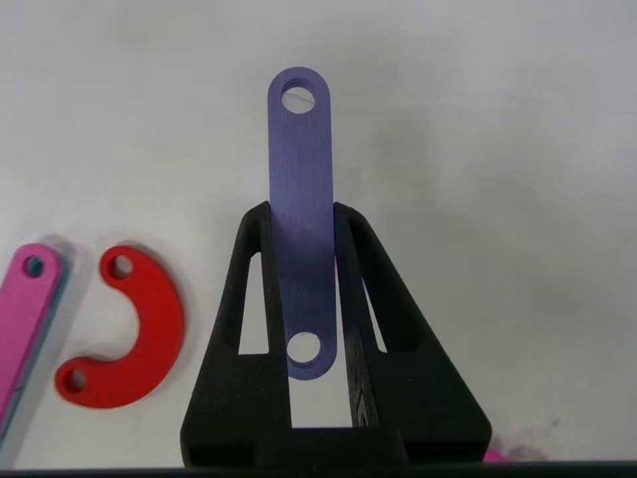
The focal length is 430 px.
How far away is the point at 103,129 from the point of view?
0.175 m

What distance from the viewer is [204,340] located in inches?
6.93

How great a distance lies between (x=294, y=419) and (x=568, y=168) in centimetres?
15.4

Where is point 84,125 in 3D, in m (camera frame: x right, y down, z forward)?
(-0.101, -0.049, 0.175)

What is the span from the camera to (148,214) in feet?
0.576

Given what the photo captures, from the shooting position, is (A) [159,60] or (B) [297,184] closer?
(B) [297,184]

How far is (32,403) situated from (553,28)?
0.895 ft

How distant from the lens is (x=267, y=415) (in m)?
0.068

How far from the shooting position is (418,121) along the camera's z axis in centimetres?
18.4

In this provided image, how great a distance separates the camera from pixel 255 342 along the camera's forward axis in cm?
17.7

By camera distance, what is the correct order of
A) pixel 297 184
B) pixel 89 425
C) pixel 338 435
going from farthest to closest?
pixel 89 425 → pixel 297 184 → pixel 338 435

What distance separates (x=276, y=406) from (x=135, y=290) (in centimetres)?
12.0

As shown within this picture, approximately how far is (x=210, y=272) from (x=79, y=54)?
11.2 cm

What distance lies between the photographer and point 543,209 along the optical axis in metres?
0.186

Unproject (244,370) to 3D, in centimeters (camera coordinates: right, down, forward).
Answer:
(-1.3, 2.4, 7.6)

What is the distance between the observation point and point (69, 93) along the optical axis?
175 mm

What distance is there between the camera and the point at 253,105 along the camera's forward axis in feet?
0.590

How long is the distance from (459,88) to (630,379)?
13.7 centimetres

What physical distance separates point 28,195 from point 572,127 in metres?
0.233

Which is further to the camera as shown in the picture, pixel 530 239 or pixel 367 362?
pixel 530 239

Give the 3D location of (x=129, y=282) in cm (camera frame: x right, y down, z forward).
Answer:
(-7.8, 1.8, 16.9)

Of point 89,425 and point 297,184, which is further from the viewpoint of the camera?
point 89,425

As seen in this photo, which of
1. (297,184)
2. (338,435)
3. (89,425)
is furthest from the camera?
(89,425)
